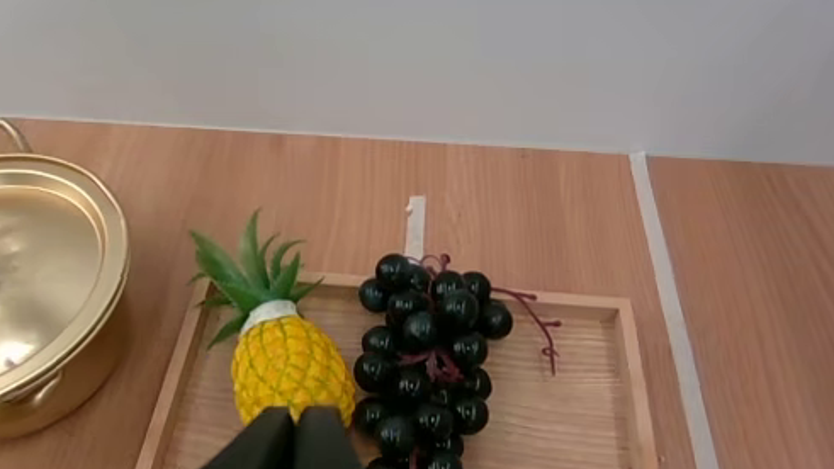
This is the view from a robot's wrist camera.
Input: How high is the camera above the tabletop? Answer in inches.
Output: 13.7 inches
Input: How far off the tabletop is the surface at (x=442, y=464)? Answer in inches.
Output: 1.5 inches
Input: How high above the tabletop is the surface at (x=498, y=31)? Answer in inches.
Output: 3.9 inches
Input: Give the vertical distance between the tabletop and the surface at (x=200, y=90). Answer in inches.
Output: 1.5 inches
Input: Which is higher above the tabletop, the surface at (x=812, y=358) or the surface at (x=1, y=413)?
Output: the surface at (x=1, y=413)
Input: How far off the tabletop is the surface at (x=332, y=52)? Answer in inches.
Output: 3.0 inches
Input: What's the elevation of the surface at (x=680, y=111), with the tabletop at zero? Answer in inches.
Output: 1.6 inches
